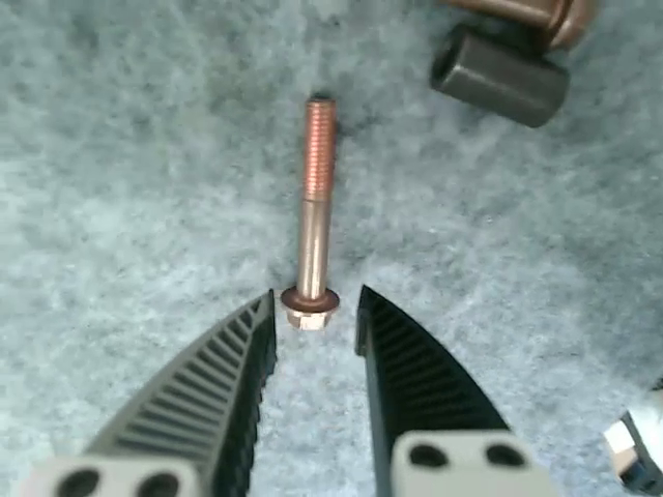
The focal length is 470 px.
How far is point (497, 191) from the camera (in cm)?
15.7
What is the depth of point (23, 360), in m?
0.173
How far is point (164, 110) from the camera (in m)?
0.137
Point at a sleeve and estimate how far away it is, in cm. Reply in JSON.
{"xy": [497, 77], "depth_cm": 13.0}
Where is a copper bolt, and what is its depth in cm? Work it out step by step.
Pixel: (314, 207)
Edge pixels: (307, 102), (310, 329)
Apparent span = √((310 − 307)² + (329 − 102)²) = 227 px
True span ≈ 7.5 cm
Distance from the camera = focal length × true span / apparent span = 470 × 7.5 / 227 = 15.5 cm
